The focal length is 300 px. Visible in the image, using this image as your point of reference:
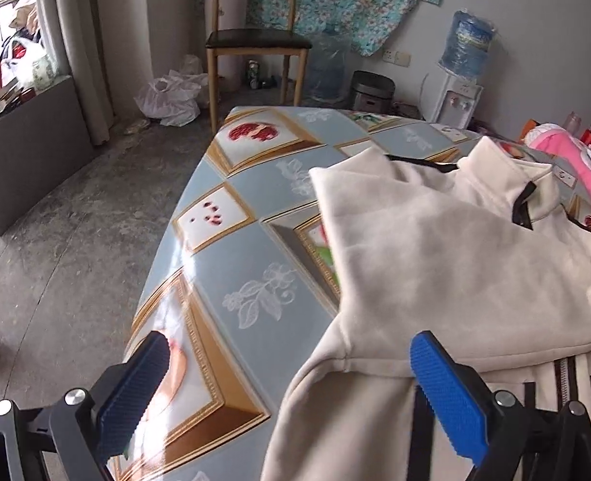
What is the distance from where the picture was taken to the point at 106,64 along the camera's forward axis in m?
1.043

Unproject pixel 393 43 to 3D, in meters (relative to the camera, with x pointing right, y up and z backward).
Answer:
(0.585, 1.167, -1.422)

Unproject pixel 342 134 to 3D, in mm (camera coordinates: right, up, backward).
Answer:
(62, 138, -370)

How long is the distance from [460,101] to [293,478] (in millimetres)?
1889

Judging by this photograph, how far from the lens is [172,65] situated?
1.213m

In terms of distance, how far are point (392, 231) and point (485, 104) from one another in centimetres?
201.7

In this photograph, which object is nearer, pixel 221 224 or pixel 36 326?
pixel 221 224

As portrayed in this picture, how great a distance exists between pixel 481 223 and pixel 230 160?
0.897 ft

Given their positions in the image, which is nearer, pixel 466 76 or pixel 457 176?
pixel 457 176

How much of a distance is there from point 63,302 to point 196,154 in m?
0.726

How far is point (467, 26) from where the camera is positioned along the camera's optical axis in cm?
108.6

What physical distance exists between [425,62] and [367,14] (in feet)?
1.509

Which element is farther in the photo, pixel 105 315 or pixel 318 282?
pixel 105 315

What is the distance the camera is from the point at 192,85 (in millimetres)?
1200

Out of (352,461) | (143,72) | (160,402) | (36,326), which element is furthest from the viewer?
(143,72)

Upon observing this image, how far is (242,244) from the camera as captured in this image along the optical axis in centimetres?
23.6

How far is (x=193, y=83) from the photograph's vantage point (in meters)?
1.204

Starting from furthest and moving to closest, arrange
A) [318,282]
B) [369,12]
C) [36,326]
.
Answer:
[369,12] > [36,326] > [318,282]

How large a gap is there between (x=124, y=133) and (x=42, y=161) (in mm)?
446

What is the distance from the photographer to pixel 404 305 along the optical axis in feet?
0.635

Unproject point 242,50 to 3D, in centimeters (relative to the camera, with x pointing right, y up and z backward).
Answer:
(-18.8, 70.5, -93.3)

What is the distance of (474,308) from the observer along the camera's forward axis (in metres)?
0.201

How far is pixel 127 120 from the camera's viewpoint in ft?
4.041
